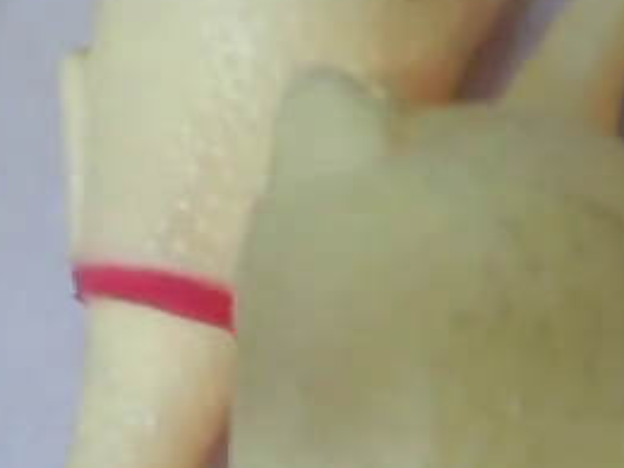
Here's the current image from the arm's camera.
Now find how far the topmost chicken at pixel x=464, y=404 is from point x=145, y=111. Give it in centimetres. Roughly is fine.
About 12cm
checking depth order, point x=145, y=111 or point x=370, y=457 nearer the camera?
Point x=370, y=457
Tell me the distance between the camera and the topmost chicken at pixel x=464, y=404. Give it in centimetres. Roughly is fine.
About 14cm
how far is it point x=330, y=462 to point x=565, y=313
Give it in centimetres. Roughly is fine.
About 3cm
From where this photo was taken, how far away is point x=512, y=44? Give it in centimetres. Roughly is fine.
About 28cm
